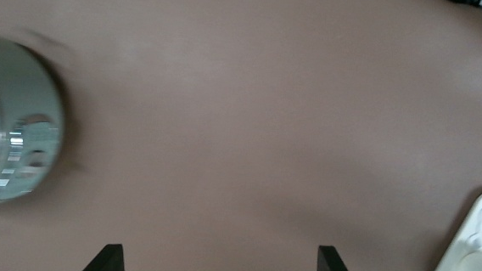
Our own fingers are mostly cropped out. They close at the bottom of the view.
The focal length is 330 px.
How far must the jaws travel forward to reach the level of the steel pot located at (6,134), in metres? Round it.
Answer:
About 0.22 m.
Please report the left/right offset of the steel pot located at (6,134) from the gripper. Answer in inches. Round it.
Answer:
Left by 10 in.
